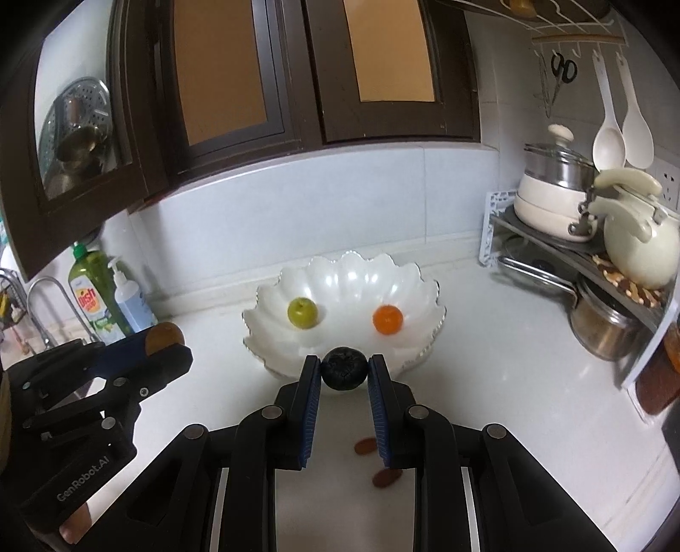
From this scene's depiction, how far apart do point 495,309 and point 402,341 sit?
0.190 metres

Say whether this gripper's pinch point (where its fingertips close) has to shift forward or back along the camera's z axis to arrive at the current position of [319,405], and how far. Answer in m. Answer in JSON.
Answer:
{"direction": "forward", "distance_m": 0.175}

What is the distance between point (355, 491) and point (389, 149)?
1.660ft

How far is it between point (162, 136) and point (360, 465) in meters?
0.660

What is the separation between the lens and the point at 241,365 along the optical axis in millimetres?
372

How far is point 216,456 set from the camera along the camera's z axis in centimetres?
6.2

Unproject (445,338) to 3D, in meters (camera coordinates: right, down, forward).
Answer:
(0.152, 0.070, 0.370)

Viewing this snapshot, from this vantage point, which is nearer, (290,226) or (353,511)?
(353,511)

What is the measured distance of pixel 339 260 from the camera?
0.475 meters

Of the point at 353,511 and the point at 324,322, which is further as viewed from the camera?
the point at 324,322

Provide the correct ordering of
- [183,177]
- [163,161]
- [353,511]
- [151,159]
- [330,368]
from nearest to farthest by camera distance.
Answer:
1. [330,368]
2. [353,511]
3. [151,159]
4. [163,161]
5. [183,177]

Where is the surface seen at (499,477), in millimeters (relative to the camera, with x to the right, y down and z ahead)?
(40, 48, 46)

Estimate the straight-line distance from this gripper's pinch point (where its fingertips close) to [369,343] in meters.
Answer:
0.250

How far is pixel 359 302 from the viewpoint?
0.454 metres

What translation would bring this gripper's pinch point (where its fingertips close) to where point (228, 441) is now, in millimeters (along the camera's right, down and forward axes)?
(-38, 12, -61)

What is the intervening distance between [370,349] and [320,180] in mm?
293

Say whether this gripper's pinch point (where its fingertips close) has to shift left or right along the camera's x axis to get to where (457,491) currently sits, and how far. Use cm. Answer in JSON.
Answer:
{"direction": "right", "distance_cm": 2.6}

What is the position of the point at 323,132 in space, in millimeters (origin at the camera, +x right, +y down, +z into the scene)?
(-40, -309, 440)

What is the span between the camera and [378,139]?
1.494 ft

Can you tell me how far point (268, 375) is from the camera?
35.1 centimetres

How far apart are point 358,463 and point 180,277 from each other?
48.4cm

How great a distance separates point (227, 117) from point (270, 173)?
0.231m

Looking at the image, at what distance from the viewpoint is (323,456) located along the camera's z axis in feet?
0.808

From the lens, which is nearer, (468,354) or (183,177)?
(468,354)

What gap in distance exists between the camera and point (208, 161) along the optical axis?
481mm

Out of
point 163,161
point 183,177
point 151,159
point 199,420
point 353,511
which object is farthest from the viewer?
point 183,177

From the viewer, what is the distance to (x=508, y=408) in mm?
254
